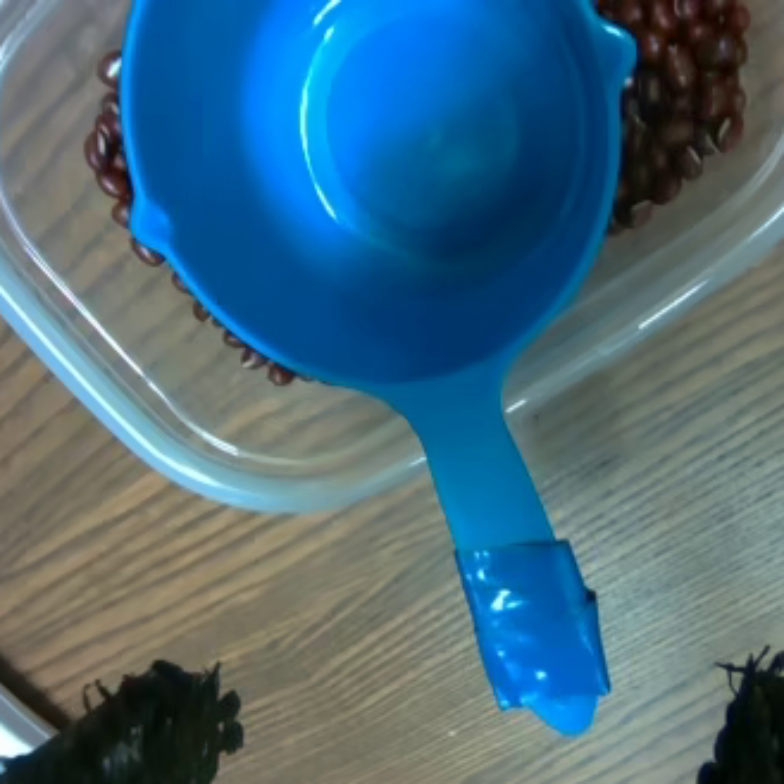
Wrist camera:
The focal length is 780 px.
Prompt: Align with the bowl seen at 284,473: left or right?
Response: left

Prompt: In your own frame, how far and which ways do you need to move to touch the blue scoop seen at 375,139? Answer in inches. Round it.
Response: left by 1, up by 2, forward by 4

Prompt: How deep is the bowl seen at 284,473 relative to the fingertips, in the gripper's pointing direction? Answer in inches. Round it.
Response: 3

